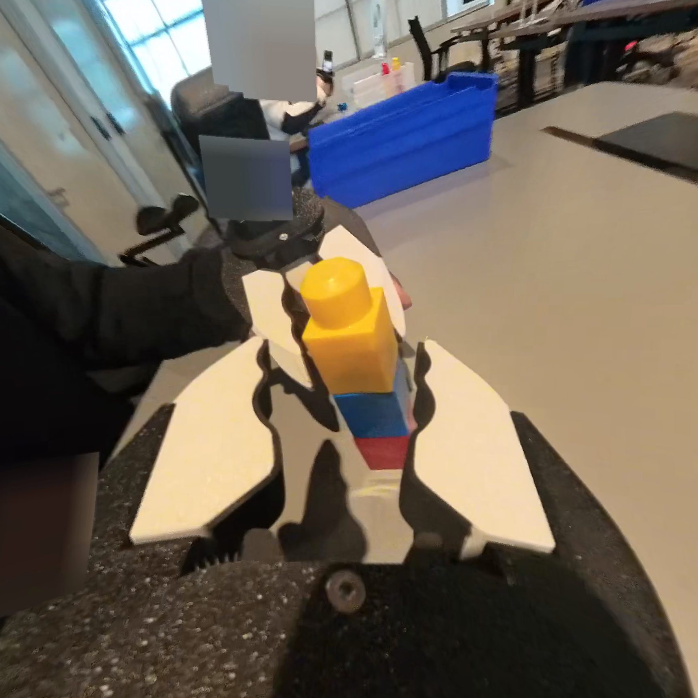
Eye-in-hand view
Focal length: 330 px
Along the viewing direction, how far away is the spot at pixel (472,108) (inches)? roughly 19.0 in
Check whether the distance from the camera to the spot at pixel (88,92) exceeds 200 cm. yep
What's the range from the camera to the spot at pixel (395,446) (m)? roughly 0.185 m
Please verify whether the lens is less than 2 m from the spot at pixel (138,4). nope
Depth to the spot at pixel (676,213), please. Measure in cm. roughly 30.4 cm
